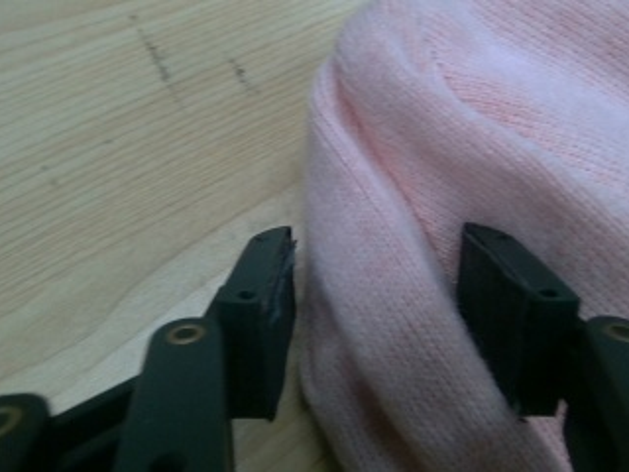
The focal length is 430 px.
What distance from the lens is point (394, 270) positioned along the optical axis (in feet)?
0.280

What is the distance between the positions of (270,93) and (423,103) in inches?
2.24

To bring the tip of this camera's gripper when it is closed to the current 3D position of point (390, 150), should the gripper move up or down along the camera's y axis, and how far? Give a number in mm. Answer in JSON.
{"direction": "up", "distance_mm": 26}

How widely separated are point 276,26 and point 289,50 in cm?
1.1

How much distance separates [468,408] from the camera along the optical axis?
0.076m

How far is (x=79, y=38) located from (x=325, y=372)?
5.15 inches

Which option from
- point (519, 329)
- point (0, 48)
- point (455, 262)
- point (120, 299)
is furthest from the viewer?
point (0, 48)

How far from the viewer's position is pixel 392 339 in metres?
0.082

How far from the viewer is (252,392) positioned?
0.242ft

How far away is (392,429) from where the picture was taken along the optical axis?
8.3cm

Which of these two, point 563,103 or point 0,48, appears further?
point 0,48

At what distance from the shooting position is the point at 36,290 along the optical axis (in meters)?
0.114

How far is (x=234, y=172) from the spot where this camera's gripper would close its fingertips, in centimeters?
4.7

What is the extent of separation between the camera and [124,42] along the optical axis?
0.454ft

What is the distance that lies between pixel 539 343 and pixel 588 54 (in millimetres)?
82

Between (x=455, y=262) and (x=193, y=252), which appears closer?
(x=455, y=262)

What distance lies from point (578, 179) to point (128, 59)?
0.432ft

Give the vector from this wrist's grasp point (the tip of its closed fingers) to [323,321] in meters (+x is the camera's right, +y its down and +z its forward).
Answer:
(-0.014, 0.011, -0.023)

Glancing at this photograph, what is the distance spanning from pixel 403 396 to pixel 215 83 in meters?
0.106

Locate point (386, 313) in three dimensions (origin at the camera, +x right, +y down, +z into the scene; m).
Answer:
(0.014, 0.015, 0.083)

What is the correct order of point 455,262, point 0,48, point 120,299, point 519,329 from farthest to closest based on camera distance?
point 0,48, point 120,299, point 455,262, point 519,329

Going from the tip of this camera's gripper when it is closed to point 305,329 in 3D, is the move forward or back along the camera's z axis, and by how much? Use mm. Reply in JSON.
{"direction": "back", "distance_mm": 19}

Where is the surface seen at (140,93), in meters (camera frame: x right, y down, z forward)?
(-0.053, -0.044, 0.132)

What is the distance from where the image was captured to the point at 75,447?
62mm

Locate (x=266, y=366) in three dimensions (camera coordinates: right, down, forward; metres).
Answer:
(-0.008, 0.022, 0.072)

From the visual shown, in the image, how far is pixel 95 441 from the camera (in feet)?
0.205

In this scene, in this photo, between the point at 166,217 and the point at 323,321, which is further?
the point at 166,217
